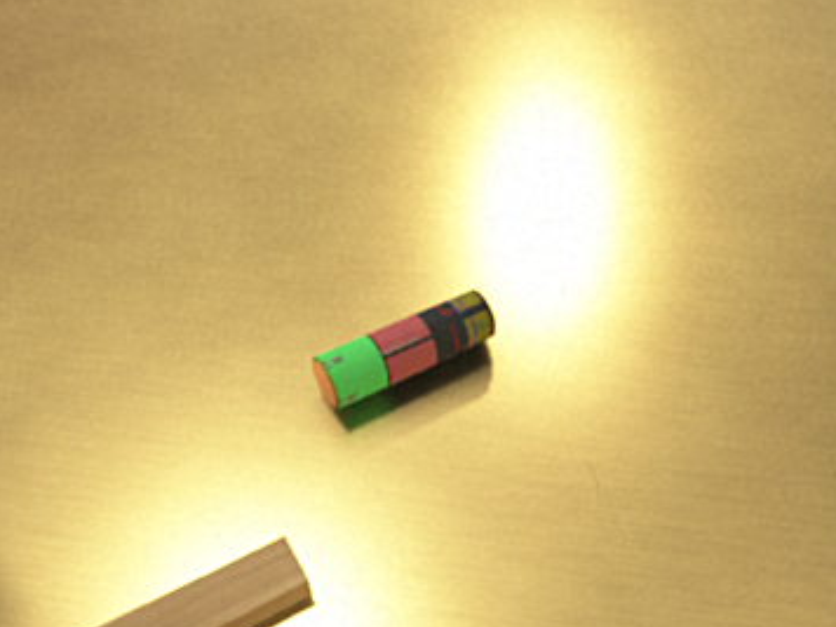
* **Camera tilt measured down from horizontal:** 41°
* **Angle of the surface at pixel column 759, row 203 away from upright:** 90°
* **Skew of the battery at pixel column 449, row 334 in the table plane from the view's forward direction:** 62°
